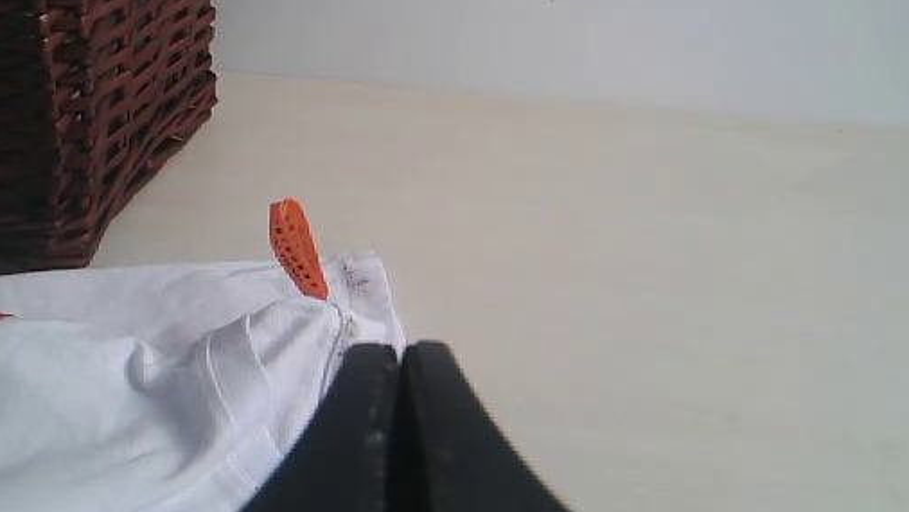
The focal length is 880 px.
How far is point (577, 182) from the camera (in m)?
0.584
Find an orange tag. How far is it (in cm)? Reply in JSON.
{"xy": [291, 236], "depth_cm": 39.0}
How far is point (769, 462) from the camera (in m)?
0.380
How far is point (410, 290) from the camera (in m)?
0.462
